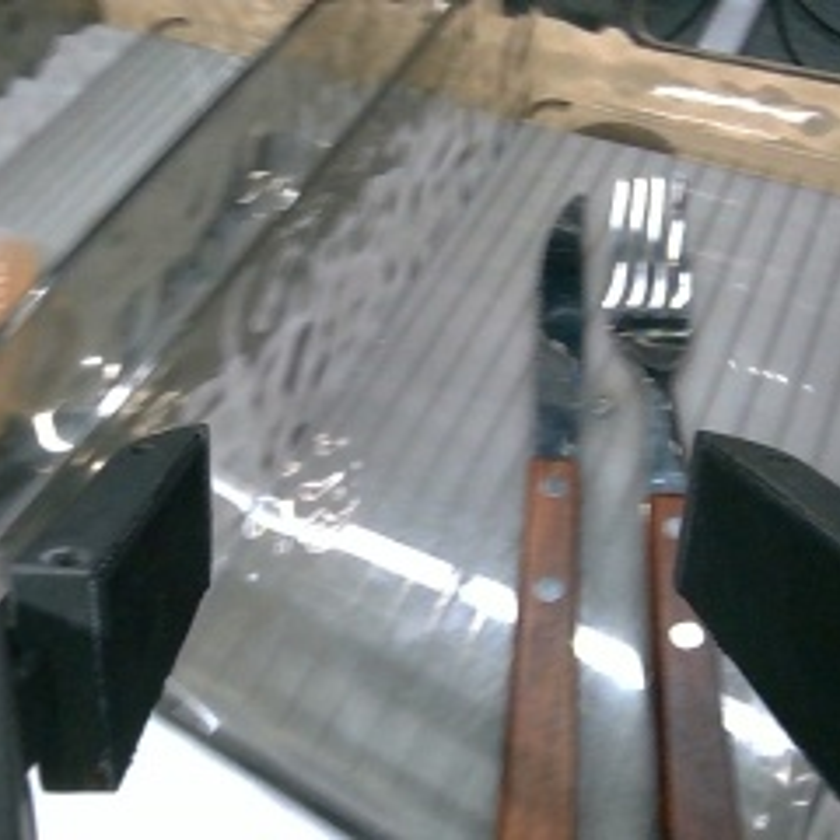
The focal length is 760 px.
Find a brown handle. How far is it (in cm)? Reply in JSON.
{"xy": [698, 789], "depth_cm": 15.8}
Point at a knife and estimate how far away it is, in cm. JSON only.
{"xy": [537, 782], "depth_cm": 17.1}
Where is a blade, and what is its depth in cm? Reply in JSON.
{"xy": [558, 348], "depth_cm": 23.2}
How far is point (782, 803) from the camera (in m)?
0.163
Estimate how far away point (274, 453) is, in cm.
21.4
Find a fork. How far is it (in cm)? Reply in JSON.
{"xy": [645, 302], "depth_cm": 23.8}
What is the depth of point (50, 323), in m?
0.172
